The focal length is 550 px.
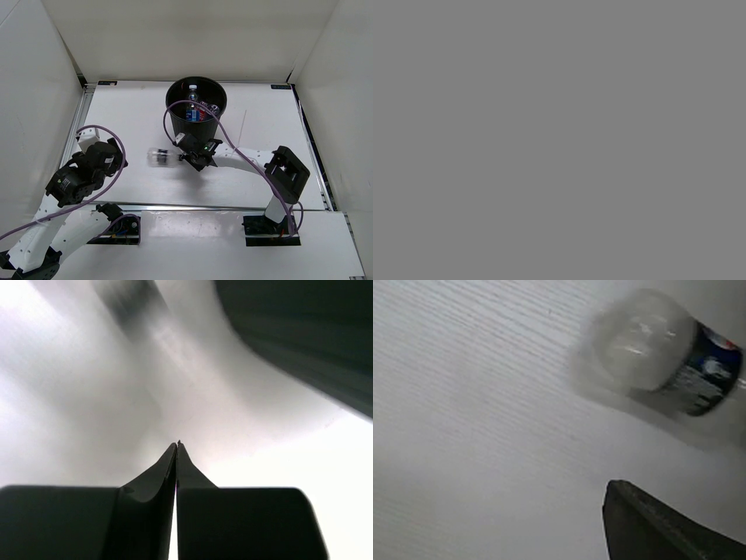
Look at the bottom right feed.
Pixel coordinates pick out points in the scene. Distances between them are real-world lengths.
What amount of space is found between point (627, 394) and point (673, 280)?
0.095m

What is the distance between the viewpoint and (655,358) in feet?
1.194

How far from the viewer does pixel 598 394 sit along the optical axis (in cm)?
41.5

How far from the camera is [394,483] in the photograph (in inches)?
14.47

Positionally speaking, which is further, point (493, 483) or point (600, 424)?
point (600, 424)

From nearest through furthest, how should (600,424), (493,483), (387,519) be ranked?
(387,519) < (493,483) < (600,424)

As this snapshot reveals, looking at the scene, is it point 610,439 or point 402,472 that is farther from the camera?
point 610,439

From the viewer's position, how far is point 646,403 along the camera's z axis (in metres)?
0.426

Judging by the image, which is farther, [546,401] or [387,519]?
[546,401]

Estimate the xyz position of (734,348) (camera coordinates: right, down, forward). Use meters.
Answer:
(0.109, -0.046, 0.375)

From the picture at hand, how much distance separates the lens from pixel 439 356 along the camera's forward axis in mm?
380

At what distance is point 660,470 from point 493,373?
0.145m

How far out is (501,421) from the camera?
0.392 meters

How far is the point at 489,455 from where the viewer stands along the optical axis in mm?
389

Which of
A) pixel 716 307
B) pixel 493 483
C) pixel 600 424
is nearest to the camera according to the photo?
pixel 493 483

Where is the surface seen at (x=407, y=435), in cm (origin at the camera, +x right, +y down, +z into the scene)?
(-10.5, 1.1, 37.1)

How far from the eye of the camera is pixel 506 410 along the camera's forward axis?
15.48 inches

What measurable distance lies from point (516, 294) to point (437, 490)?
0.151 meters

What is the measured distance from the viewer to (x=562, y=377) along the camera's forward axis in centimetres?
40.7

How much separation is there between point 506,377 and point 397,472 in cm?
10.1

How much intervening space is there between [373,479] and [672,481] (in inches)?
8.64

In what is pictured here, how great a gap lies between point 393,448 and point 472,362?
0.268 feet

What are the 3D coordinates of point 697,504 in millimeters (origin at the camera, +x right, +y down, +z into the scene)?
(102, 64, 436)
